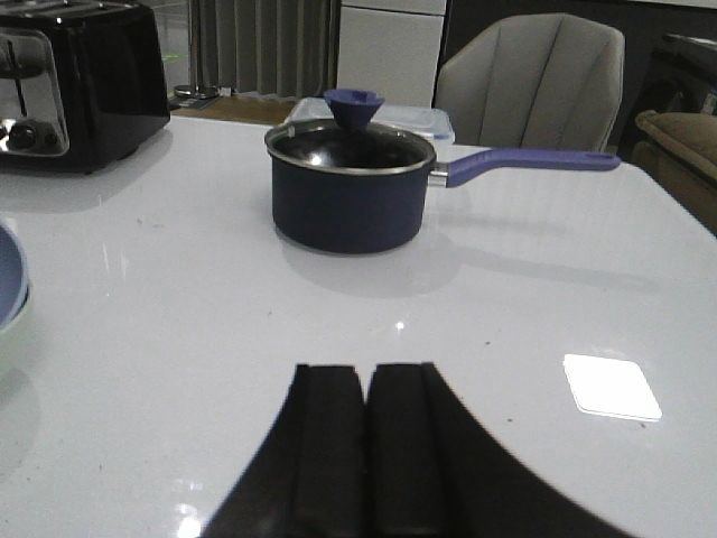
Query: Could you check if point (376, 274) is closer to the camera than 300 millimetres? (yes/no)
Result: No
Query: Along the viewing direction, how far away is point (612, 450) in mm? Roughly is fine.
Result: It's about 342 millimetres away.
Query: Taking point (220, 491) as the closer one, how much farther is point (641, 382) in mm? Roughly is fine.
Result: by 107 millimetres
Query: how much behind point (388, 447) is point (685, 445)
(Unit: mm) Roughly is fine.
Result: Estimated 260 millimetres.
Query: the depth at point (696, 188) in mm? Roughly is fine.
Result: Its depth is about 1340 millimetres.
